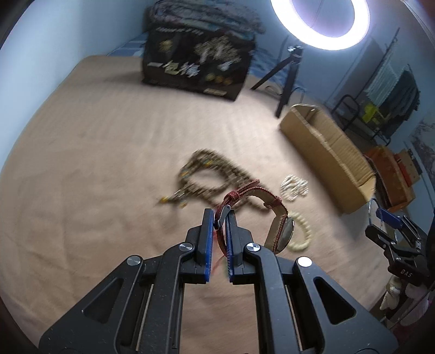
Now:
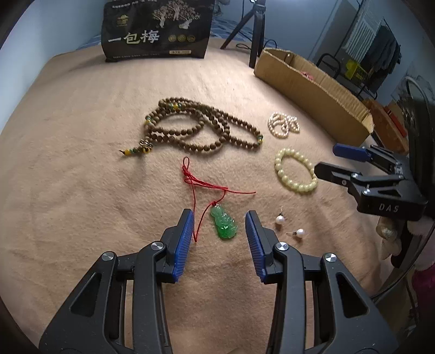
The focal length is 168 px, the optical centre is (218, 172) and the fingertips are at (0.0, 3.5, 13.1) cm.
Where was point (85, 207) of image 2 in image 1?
[123, 238]
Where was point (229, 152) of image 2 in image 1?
[246, 213]
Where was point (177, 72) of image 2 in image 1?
[210, 117]
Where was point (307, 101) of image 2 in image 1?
[320, 165]
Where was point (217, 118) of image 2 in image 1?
[241, 179]
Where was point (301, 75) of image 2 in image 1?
[318, 140]
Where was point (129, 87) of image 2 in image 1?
[166, 125]
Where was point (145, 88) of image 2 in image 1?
[181, 131]
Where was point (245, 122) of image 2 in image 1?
[263, 185]
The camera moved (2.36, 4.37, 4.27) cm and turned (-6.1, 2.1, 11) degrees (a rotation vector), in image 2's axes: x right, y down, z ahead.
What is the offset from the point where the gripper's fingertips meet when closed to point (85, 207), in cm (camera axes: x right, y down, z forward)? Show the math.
Match in image 1: (123, 238)
Lens distortion: too large to triangulate
Depth by eye ≈ 11.2 cm
Right of the camera ≈ -11.8 cm
Down from the camera ≈ 3.1 cm
From the fingertips = (right, down, depth) - fingertips = (-11.8, 3.1, 11.2) - (0.0, 3.5, 13.1) = (-11.8, -0.4, -1.9) cm
Between the fingers? no
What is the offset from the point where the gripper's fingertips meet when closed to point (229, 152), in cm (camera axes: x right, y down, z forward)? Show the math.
Match in image 1: (246, 213)
Lens distortion: small
Without the rotation = (246, 213) rotated by (6.1, -2.1, -11) degrees = (245, 189)
Shift in y = 189 - 152 = 37 px
Pixels from centre = 189 - 172 = 17 px
Depth = (focal length · move down - pixels from centre · move ahead) / shift = (168 · 4.37 - 17 · 4.27) / 37 = (734.16 - 72.59) / 37 = 661.57 / 37 = 17.9 cm
Right of the camera = (x - centre x) · depth / focal length = (229 - 218) · 17.9 / 168 = 1.2 cm
Down from the camera = (y - centre y) · depth / focal length = (152 - 172) · 17.9 / 168 = -2.1 cm
From the fingertips = (right, down, depth) - fingertips = (1.2, -2.1, 17.9) - (0.0, 3.5, 13.1) = (1.2, -5.6, 4.8) cm
Between the fingers? no
